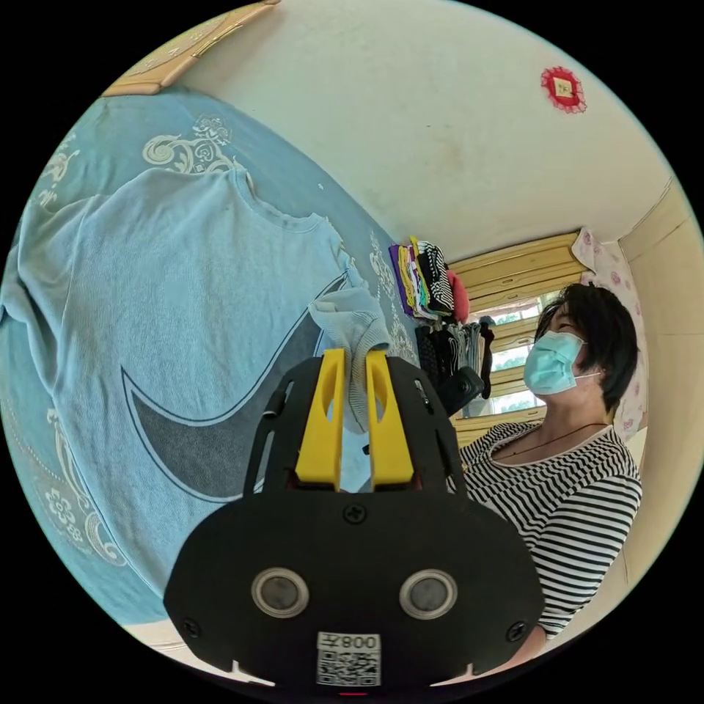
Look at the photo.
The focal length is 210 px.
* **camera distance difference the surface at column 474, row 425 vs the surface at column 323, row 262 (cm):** 111
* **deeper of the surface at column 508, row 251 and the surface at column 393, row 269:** surface at column 508, row 251
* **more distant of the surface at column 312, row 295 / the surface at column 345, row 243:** surface at column 345, row 243
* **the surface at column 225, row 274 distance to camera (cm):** 24
